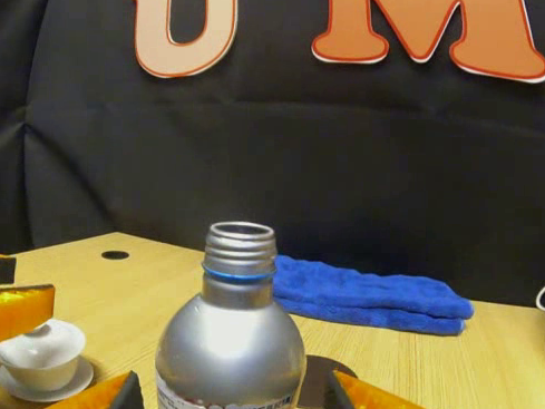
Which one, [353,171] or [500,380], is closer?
[500,380]

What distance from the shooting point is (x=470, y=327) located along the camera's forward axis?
0.390 metres

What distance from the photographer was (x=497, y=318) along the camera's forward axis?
406 millimetres

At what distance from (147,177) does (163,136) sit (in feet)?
0.299

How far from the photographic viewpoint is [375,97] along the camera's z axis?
43.0cm

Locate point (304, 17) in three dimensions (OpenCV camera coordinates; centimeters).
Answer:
(5.3, -30.1, 43.8)

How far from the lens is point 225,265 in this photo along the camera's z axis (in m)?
0.120

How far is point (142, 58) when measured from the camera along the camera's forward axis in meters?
0.563

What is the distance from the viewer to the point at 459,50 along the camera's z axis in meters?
0.363

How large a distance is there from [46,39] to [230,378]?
0.929 meters

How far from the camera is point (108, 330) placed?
33.1cm

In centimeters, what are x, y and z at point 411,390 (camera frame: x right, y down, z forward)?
(13.5, 19.0, 26.8)

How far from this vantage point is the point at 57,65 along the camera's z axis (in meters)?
0.642

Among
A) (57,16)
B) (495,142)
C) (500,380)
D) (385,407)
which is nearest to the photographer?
(385,407)

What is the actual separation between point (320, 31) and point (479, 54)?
0.217 m

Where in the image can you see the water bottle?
[230, 373]

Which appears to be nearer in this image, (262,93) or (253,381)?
(253,381)

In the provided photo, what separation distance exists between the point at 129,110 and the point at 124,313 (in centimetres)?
41.5
